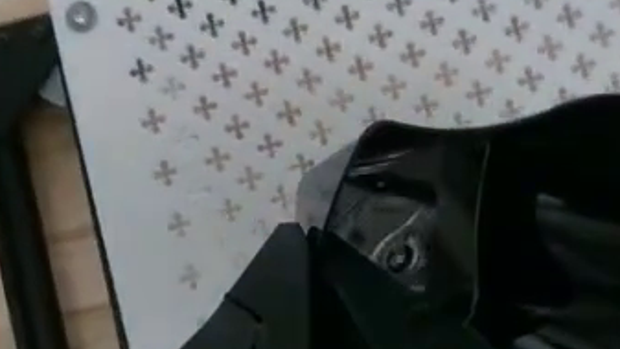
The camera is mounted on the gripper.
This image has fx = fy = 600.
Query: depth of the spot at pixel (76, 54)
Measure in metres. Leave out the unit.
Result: 0.175
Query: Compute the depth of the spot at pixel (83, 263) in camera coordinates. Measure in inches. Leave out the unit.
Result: 12.7
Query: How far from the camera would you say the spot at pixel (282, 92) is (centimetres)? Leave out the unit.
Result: 17.7
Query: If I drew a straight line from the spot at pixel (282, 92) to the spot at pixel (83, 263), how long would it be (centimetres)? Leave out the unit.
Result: 20.2
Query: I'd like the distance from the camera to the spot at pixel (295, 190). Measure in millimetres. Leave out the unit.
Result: 177
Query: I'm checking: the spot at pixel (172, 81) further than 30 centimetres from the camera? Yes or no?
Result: no
